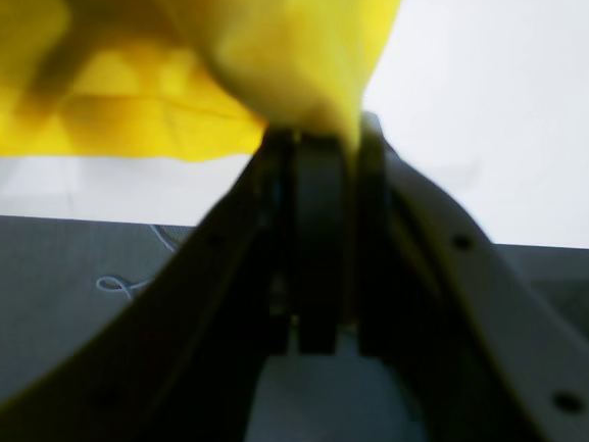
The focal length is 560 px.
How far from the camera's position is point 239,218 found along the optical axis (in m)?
0.088

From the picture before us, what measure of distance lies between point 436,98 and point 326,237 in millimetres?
93

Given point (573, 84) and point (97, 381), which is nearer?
point (97, 381)

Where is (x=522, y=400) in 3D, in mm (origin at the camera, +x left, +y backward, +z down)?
(-23, -55, 18)

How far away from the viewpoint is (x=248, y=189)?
9.3 cm

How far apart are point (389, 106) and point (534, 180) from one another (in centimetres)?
7.0

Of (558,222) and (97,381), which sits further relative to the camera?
(558,222)

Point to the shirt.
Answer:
[296, 39]

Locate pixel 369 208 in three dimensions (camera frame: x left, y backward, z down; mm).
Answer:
(-12, -91, -2)

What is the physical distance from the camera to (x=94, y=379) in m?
0.063

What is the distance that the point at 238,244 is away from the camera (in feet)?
0.273

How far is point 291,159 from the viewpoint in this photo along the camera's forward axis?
0.095 m

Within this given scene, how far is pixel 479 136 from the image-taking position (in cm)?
17.7

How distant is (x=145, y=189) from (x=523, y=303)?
0.396ft

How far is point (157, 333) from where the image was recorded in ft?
0.225

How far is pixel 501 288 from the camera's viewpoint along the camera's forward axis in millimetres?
71

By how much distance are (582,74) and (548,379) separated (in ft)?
0.462
